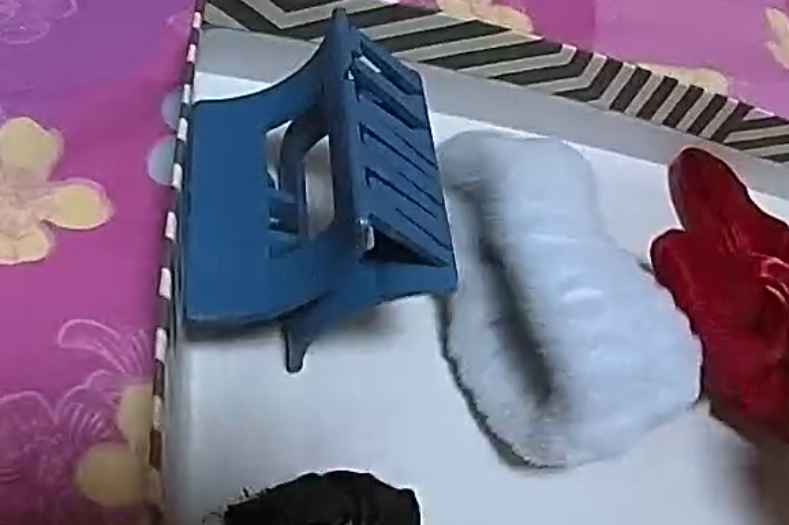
Scanning the picture right to left like Arabic text, which would you reach first, the red satin bow or the pale blue fluffy scrunchie?
the red satin bow

Would a robot be mistaken if it reported that the pale blue fluffy scrunchie appears left of the red satin bow in the camera image?
no

